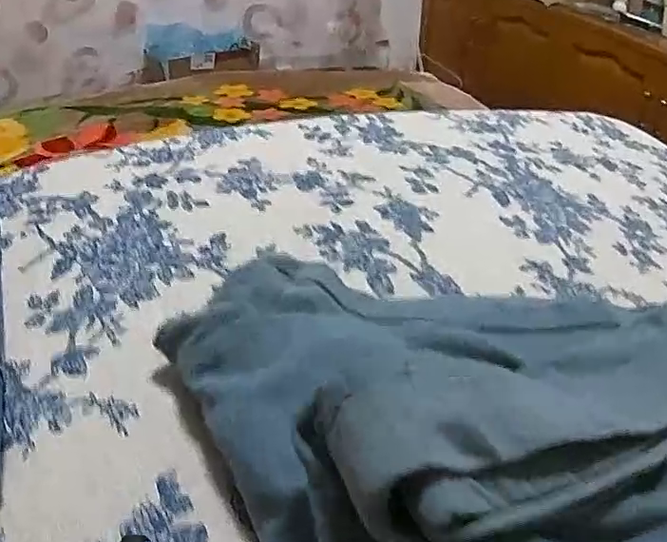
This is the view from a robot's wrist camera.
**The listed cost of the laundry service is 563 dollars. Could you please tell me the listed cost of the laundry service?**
The listed cost of the laundry service is 563 dollars.

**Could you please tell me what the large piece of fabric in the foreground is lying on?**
It is lying on a white surface with a blue floral pattern.

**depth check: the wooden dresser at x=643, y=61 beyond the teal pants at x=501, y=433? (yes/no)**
yes

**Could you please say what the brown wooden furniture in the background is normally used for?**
Storing belongings

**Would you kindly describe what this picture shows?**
A crumpled grey-blue piece of clothing or cloth lies on a white surface with blue flowers, with brown wooden furniture and a patterned wall behind it.

